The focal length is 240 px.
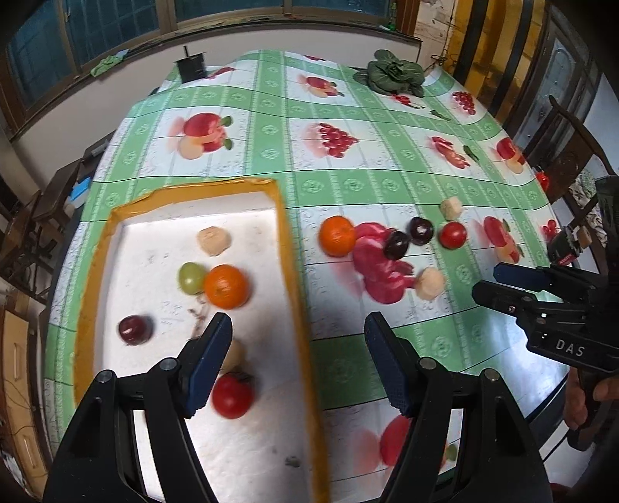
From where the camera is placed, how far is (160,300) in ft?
0.615

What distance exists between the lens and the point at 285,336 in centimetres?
18.1

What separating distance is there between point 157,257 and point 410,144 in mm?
386

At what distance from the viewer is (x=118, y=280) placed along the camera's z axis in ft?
0.626

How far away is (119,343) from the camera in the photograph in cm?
16.2

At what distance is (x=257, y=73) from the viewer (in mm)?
355

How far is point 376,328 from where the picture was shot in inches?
3.93

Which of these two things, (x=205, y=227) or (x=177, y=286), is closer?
(x=177, y=286)

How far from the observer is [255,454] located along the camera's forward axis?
13.0 centimetres

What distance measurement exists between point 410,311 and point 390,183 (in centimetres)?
16.1

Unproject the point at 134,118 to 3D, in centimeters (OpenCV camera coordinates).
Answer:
(-26.7, -21.9, 27.4)

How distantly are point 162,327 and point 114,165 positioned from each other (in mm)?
242

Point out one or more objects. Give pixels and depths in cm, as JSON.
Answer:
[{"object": "white foam tray", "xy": [293, 279], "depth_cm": 16.3}]

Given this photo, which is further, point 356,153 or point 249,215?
point 356,153

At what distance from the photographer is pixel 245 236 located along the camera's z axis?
8.91 inches

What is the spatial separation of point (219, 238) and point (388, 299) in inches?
6.36

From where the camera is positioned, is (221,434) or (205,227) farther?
(205,227)

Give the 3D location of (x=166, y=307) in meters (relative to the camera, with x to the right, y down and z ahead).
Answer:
(-0.116, 0.047, 0.185)
